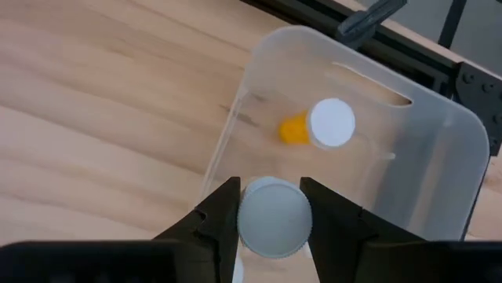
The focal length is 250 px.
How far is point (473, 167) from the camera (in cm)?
14.8
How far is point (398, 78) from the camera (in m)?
0.131
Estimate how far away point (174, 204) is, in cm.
19.0
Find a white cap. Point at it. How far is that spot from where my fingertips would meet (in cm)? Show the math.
Where the fingertips would meet: pixel (275, 186), depth ≈ 10.9 cm
White cap: pixel (274, 217), depth ≈ 8.5 cm
Ahead = object depth − fingertip depth = 8.5 − 10.9 = -2.4 cm
Right of the fingertips ≈ -0.2 cm
Down from the fingertips ≈ 0.6 cm
Total distance = √(ahead² + right² + down²) = √((-2.4)² + (-0.2)² + 0.6²) = 2.5 cm
